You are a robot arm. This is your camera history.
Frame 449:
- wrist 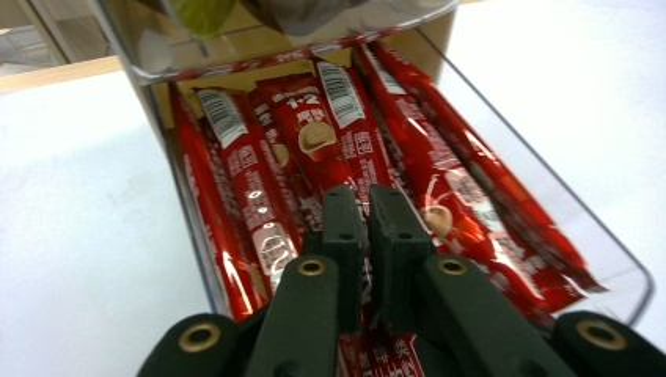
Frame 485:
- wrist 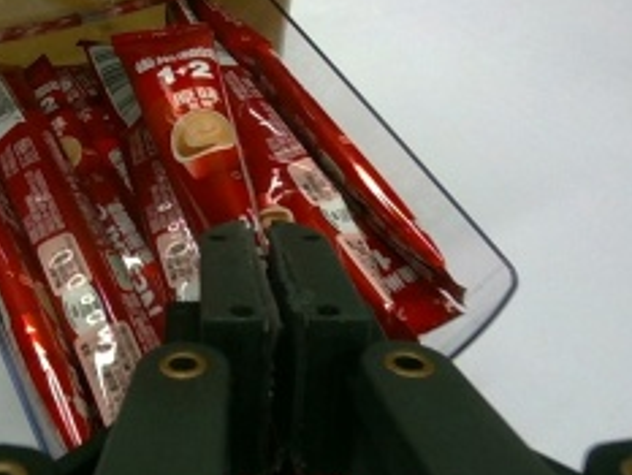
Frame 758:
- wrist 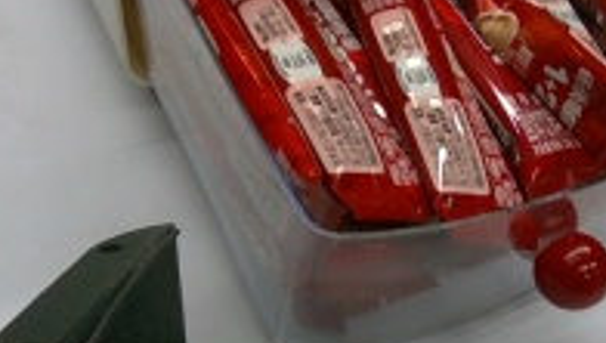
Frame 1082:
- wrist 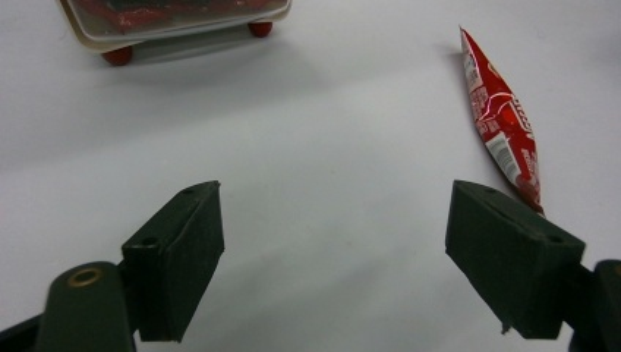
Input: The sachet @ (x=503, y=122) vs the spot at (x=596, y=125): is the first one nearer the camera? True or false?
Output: true
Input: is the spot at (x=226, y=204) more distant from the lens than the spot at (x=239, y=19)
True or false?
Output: false
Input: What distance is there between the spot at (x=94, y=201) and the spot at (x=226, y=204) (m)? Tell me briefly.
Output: Looks like 0.053 meters.
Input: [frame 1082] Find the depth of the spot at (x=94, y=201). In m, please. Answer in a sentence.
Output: It's roughly 0.130 meters from the lens.
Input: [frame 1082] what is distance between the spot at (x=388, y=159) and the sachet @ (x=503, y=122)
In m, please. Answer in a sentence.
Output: The distance is about 0.068 meters.
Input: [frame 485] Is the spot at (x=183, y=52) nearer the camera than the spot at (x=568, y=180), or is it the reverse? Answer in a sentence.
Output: That would be the spot at (x=183, y=52).
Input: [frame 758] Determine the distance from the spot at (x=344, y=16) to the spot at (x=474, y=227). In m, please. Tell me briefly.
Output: Roughly 0.083 meters.
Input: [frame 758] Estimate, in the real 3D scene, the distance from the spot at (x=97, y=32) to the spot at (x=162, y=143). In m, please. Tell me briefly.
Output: Best guess: 0.069 meters.
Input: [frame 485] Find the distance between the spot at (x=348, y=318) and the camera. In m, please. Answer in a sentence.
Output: It's 0.079 meters away.
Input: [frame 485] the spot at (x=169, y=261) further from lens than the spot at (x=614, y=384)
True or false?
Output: false
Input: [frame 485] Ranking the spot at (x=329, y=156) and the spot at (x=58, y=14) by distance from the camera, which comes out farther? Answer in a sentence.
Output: The spot at (x=329, y=156) sits farther back.
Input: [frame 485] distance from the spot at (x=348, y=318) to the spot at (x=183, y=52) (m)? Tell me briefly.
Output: Estimated: 0.117 meters.
